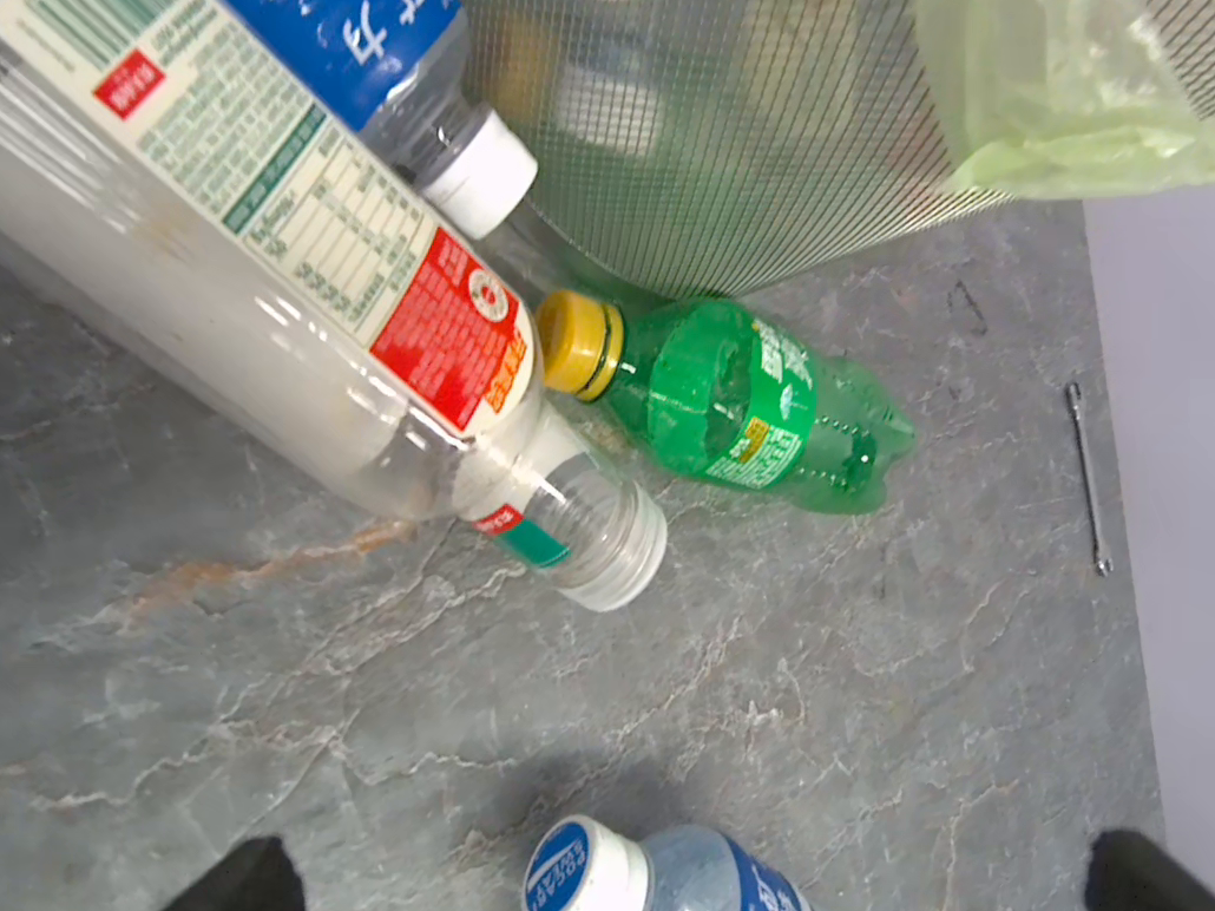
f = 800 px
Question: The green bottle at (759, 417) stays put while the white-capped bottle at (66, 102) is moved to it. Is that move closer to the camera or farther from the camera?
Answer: farther

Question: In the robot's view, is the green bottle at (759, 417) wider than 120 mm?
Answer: no

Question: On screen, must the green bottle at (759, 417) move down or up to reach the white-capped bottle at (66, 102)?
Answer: up

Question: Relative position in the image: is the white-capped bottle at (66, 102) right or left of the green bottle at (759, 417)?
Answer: left

